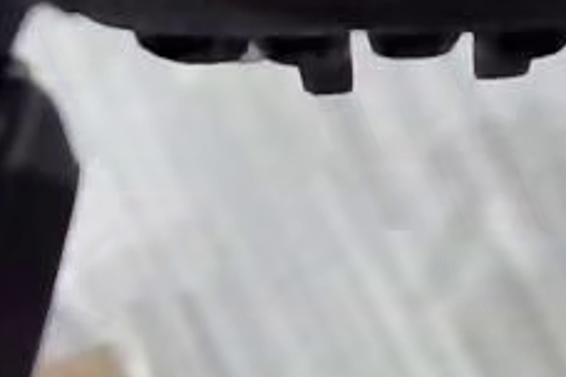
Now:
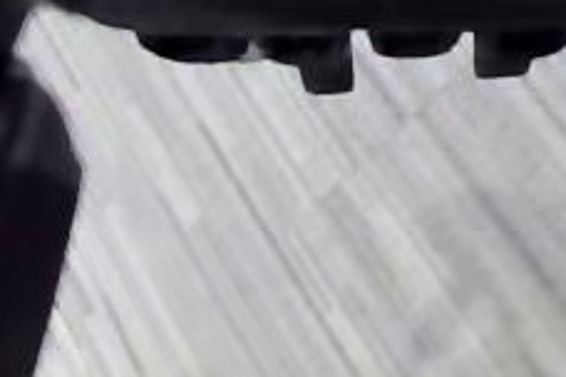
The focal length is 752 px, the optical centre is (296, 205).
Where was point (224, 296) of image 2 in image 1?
[222, 150]
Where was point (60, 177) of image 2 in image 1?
on the gripper
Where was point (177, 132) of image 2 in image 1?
out of view
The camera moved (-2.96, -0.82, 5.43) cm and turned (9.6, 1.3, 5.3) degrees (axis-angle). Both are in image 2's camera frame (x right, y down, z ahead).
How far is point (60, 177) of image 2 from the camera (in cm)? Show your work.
Match in image 1: it moves with the camera, so can't triangulate
Depth ≈ 6.5 cm
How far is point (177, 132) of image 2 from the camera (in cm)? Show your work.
Match in image 1: out of view, so can't triangulate
Depth ≈ 92.0 cm
